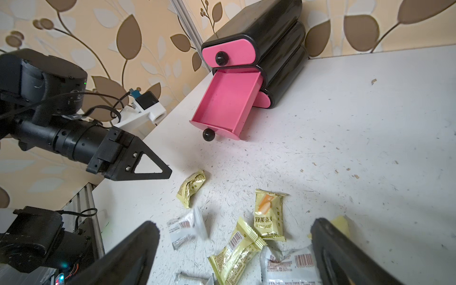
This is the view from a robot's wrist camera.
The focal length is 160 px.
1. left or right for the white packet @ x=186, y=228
Left
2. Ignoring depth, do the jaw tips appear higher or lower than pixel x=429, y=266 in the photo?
Higher
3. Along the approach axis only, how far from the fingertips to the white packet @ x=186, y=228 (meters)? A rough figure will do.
~0.14m
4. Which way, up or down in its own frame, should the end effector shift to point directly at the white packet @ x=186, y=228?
Down
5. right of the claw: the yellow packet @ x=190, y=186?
Nope
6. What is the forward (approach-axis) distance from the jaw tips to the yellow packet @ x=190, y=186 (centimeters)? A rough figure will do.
~21cm
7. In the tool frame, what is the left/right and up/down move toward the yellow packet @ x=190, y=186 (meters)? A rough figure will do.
0.09m to the left and 0.16m down
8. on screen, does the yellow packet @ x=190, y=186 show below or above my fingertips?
Above
